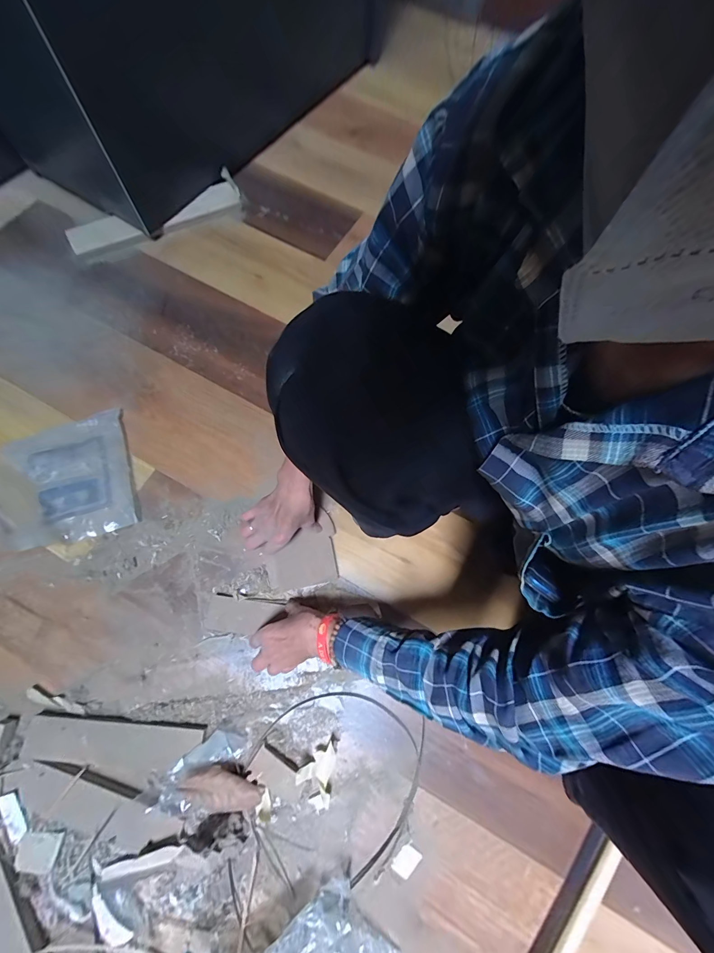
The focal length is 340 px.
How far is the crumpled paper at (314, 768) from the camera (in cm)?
47.6
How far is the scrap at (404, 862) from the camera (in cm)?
47.0
